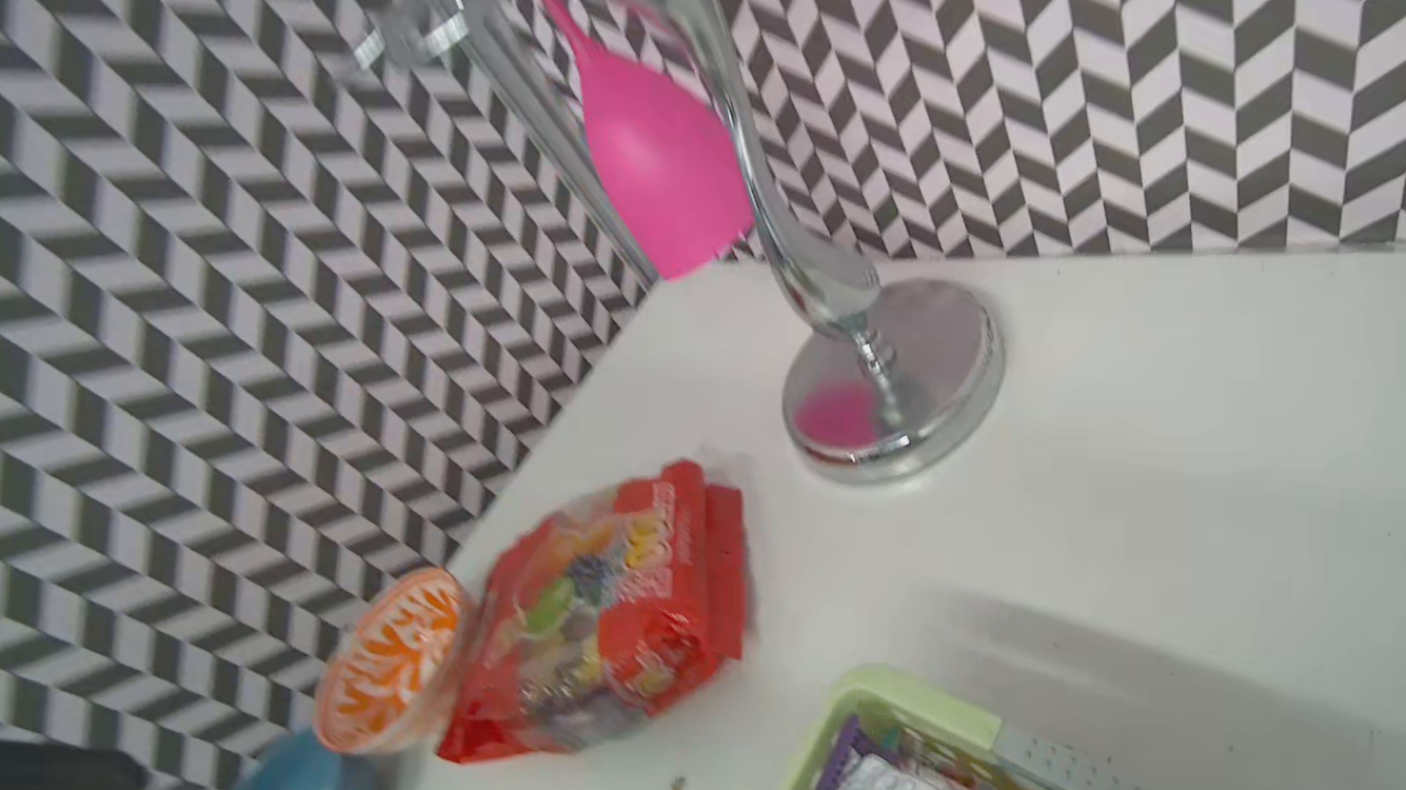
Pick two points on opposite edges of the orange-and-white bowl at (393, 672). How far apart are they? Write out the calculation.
Physical size ≈ 11.9 cm
Edges: (373, 754), (412, 573)
Size in the image = √((412 − 373)² + (754 − 573)²) = 185 px
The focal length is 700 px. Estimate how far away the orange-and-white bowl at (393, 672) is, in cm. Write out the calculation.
Distance = focal length × physical size ÷ size in the image = 700 × 11.9 ÷ 185 = 45.0 cm
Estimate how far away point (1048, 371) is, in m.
0.431
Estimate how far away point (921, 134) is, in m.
0.461
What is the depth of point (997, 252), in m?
0.499
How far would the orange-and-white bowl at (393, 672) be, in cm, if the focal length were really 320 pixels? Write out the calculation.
Distance = focal length × physical size ÷ size in the image = 320 × 11.9 ÷ 185 = 20.6 cm
